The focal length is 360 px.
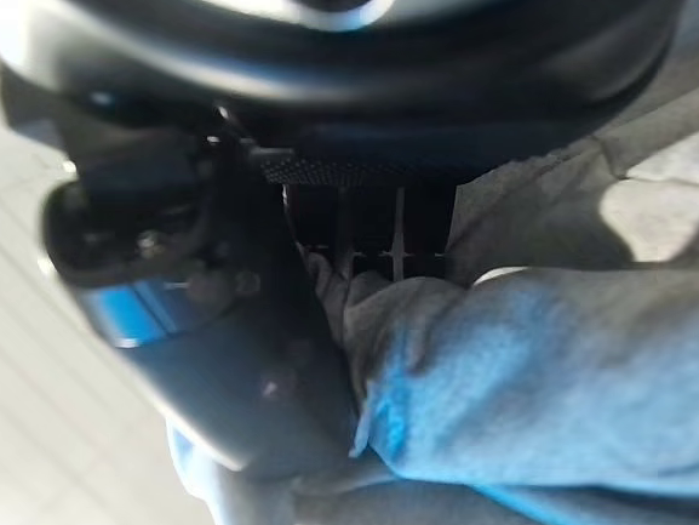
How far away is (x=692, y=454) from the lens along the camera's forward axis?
0.208 feet

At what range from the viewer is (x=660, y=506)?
6.8 cm

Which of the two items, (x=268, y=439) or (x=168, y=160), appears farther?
(x=268, y=439)

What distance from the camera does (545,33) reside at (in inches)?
2.13

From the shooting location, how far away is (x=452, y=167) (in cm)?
7.8

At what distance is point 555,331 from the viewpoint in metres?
0.075

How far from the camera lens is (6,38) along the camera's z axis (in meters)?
0.049

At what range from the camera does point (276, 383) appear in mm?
75

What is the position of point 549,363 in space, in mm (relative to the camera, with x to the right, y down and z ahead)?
(41, 21, 74)

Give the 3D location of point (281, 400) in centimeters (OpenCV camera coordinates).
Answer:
(-1.5, 3.0, 7.7)

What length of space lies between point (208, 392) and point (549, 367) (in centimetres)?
6.9

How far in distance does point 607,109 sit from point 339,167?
4.9cm

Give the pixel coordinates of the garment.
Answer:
[542,369]

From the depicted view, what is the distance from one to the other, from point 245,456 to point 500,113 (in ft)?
0.286

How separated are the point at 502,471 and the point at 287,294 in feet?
0.182

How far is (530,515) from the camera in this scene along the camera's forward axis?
72mm
